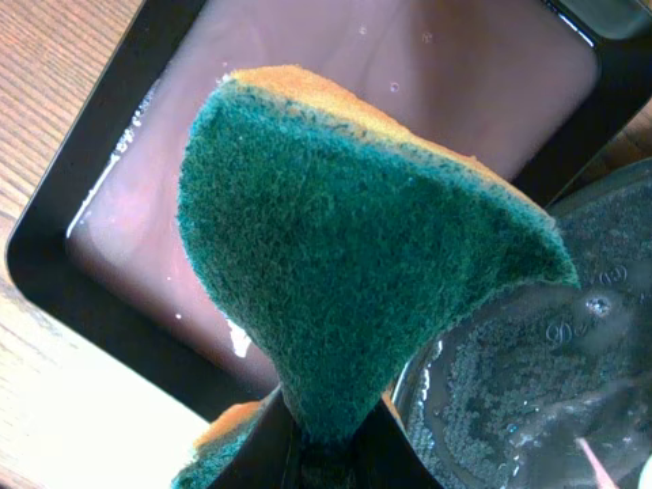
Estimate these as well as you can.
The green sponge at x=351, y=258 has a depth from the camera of 6.7 centimetres.
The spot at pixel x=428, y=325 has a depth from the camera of 7.1 centimetres.
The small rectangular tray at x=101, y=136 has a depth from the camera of 21.4 centimetres.
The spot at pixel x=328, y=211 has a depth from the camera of 6.5 centimetres.
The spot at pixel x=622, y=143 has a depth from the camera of 22.1 centimetres.
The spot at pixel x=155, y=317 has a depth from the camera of 26.1 centimetres.
